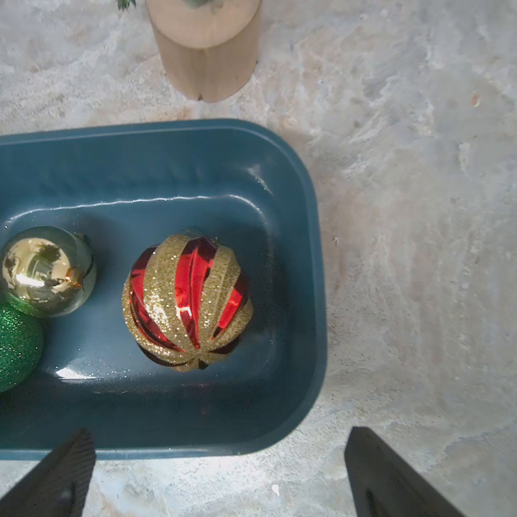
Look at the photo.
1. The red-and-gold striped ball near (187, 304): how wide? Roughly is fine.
about 7 centimeters
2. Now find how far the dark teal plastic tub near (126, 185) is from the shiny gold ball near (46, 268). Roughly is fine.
about 8 centimeters
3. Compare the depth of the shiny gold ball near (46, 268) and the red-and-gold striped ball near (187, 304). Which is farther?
the shiny gold ball
